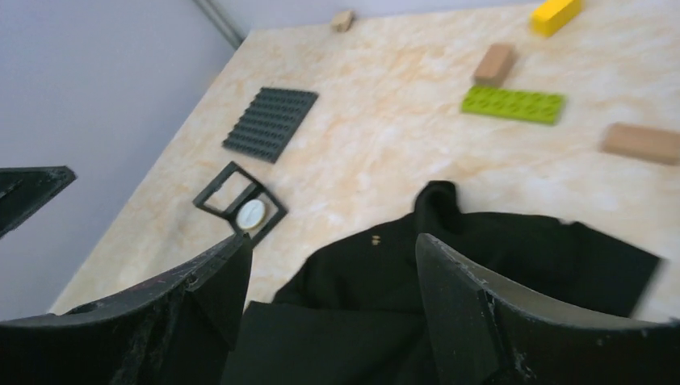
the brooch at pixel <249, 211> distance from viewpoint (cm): 45.6
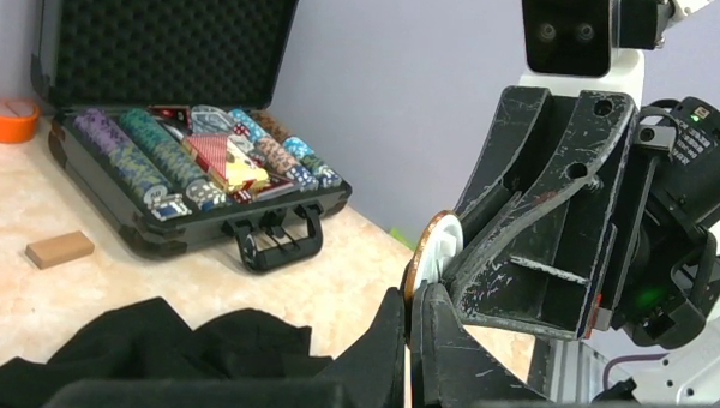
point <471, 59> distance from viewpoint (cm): 75.4
